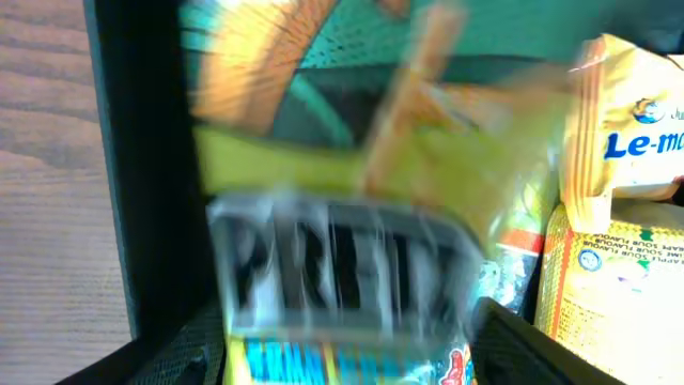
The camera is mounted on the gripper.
How does the arm need to move the fingertips, in the gripper frame, to reach the yellow cracker packet @ (x=623, y=143) (millimetres)? Format: JSON Use signs: + is right and up and forward.

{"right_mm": 92, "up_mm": 37, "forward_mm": 38}

